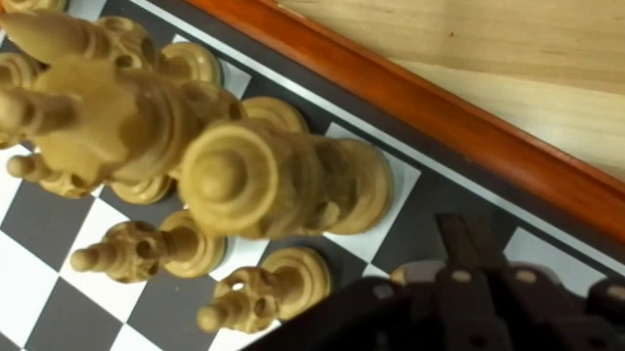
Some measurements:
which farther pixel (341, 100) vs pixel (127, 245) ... pixel (341, 100)
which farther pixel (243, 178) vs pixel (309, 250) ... pixel (309, 250)
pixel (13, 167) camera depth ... 0.179 m
